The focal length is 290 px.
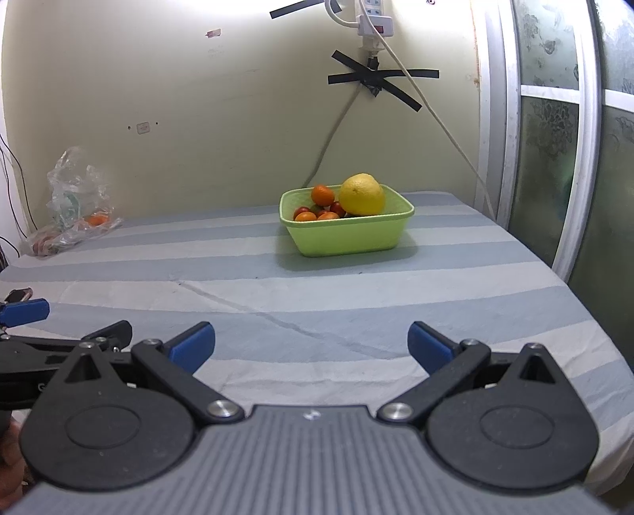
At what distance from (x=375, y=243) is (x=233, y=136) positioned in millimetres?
387

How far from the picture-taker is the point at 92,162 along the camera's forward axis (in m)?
0.57

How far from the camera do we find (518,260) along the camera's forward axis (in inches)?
12.60

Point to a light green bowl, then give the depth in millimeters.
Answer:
[349, 234], 352 millimeters

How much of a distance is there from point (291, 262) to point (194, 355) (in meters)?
0.26

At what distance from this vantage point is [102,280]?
0.37 meters

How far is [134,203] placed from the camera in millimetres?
628

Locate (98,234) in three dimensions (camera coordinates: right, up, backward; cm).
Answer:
(-47.8, 4.2, -55.6)

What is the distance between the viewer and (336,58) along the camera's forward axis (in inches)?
19.23

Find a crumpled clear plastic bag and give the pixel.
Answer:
(71, 202)

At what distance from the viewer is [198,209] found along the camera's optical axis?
0.64 meters

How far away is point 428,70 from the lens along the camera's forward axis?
1.611 feet

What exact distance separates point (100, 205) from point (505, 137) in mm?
934

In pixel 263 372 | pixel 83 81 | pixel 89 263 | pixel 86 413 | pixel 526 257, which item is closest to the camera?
pixel 86 413

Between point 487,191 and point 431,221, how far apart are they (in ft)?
0.85

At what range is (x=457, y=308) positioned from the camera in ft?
0.85

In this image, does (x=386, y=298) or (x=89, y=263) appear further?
(x=89, y=263)

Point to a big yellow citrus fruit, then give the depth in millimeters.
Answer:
(363, 194), 374 millimeters

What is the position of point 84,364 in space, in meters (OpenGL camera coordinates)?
(-0.068, -0.034, -0.066)

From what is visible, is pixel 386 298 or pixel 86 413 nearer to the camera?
pixel 86 413
